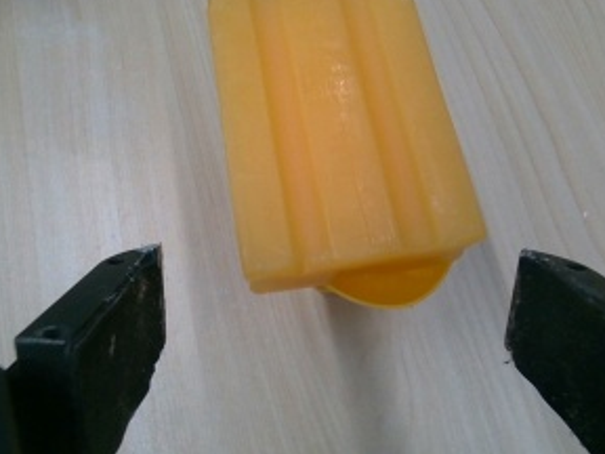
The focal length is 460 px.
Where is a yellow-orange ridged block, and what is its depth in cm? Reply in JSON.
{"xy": [358, 211], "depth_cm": 13.2}
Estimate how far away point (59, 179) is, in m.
0.233
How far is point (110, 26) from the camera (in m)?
0.262
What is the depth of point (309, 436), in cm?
19.4
